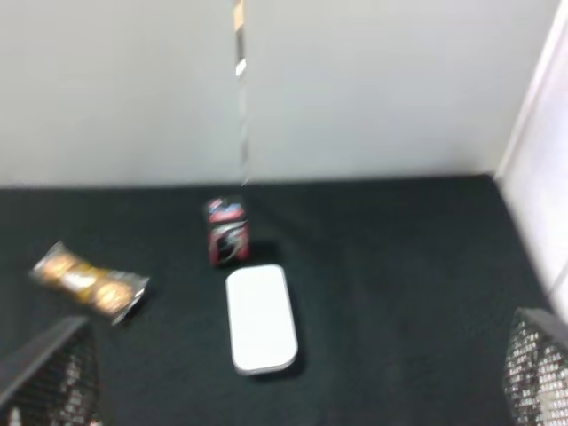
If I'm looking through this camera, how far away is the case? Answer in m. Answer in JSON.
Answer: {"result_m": 0.590}
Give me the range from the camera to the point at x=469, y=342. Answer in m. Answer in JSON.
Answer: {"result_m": 0.602}
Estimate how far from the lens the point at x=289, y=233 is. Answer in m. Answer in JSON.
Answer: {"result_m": 0.718}
